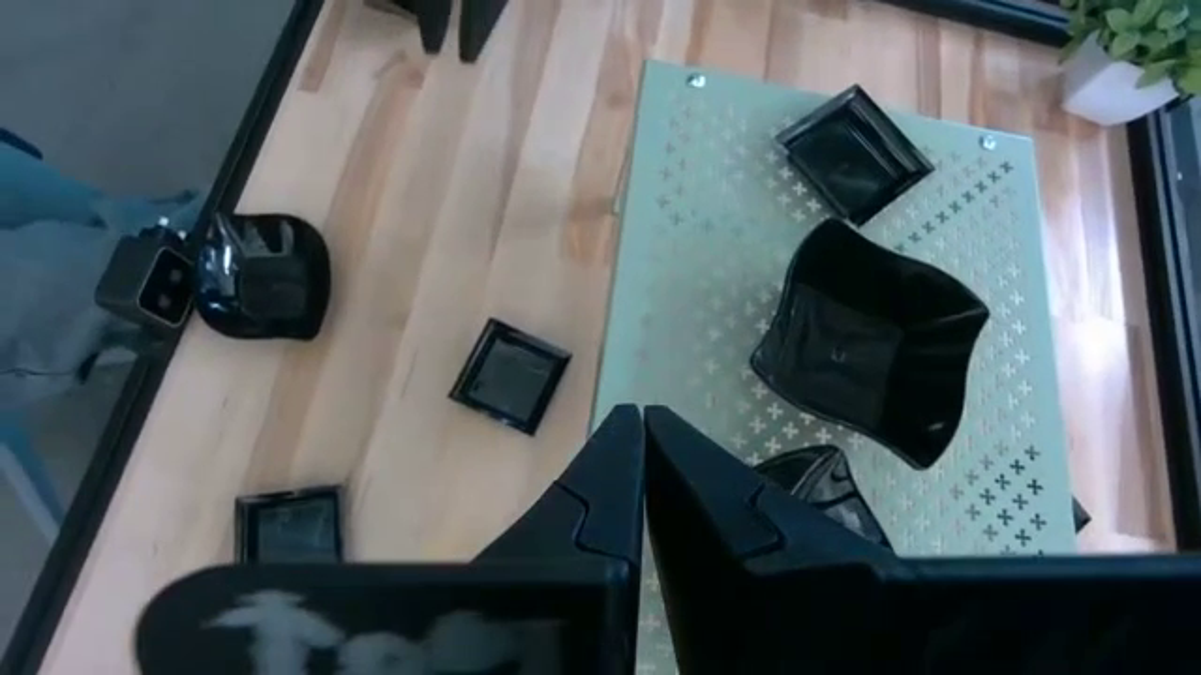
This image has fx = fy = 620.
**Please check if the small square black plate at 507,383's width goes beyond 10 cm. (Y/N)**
N

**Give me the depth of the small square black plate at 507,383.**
41.2 cm

